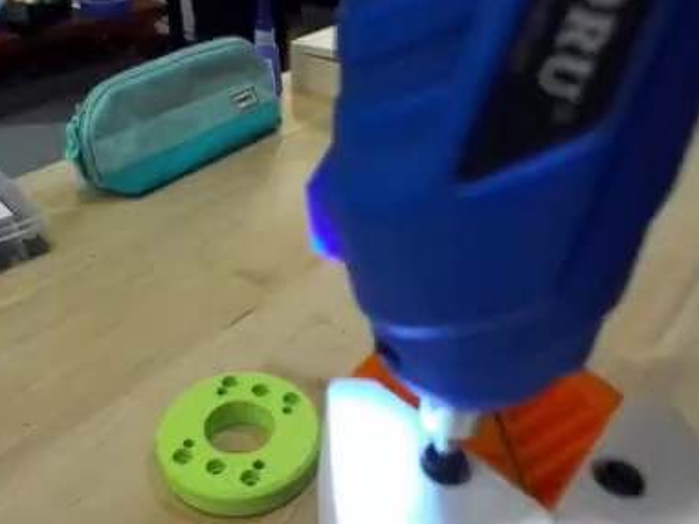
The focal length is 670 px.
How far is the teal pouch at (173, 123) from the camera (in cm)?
58.8
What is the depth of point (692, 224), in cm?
55.7
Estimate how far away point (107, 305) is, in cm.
48.4
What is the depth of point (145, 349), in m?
0.444
